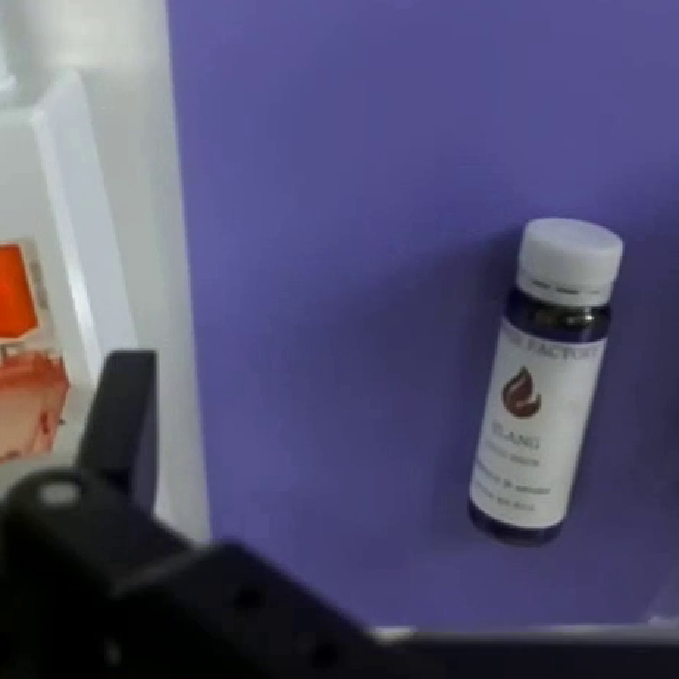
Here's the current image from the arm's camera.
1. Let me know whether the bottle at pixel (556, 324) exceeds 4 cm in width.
No
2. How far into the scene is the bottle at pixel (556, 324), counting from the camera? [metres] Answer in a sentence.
Relative to the camera, the bottle at pixel (556, 324) sits at a depth of 0.244 m.
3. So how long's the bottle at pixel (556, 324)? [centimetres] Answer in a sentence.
The maximum extent of the bottle at pixel (556, 324) is roughly 8.1 cm.
